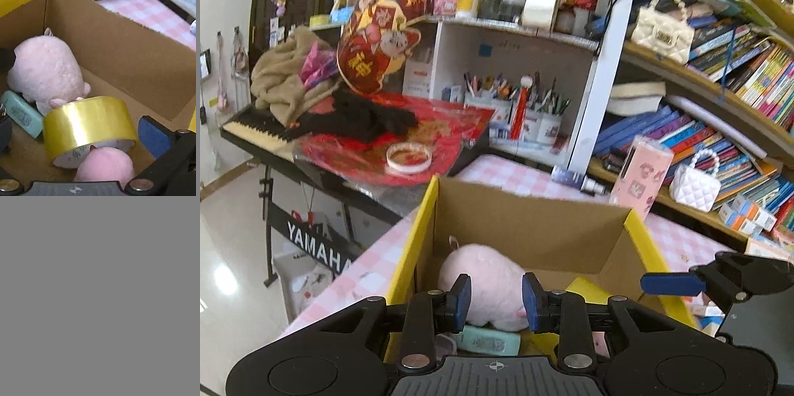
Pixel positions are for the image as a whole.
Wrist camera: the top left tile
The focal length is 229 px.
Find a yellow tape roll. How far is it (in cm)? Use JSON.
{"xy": [88, 126], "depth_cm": 18.6}
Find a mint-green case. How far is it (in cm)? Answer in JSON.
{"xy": [21, 114], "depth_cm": 25.0}
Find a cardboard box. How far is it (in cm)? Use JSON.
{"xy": [130, 48], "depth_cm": 26.6}
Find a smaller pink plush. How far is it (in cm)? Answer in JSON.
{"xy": [104, 167], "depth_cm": 15.7}
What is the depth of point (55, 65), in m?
0.242
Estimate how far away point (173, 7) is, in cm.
54.9
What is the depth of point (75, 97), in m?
0.239
